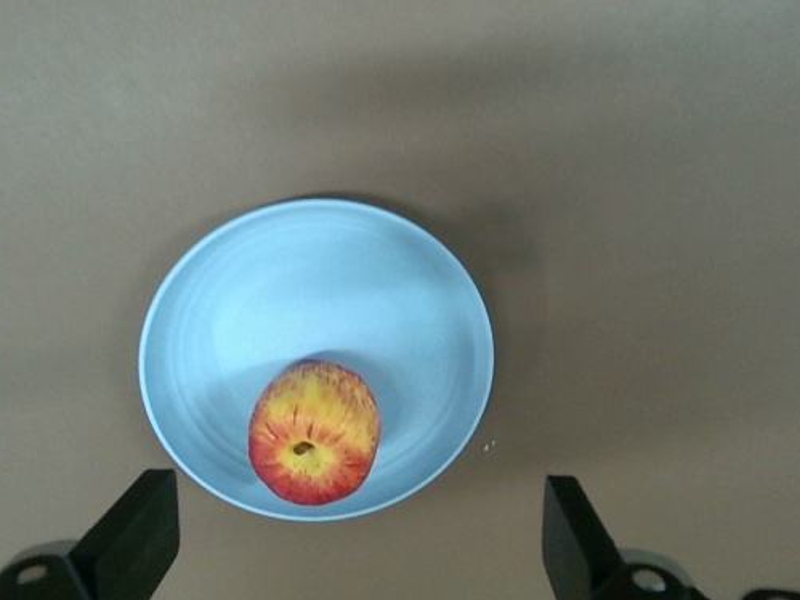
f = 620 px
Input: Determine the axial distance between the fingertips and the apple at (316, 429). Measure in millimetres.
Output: Approx. 152 millimetres.
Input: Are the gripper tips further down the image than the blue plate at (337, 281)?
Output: Yes.
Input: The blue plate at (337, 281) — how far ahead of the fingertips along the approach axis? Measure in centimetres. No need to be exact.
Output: Roughly 20 centimetres.
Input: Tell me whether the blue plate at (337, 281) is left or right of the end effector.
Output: It's left for the blue plate at (337, 281).
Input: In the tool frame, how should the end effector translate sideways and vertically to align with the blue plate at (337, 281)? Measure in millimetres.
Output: It's 27 millimetres to the left and 42 millimetres up in the gripper's frame.
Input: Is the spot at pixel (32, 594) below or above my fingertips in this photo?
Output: The spot at pixel (32, 594) appears below the fingertips in the photo.
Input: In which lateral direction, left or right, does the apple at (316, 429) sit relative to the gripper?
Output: I'm going with left.
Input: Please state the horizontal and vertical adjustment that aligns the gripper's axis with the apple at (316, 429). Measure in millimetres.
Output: To center the apple at (316, 429) on the tool axis, the gripper moves 33 millimetres to the left and 29 millimetres down.
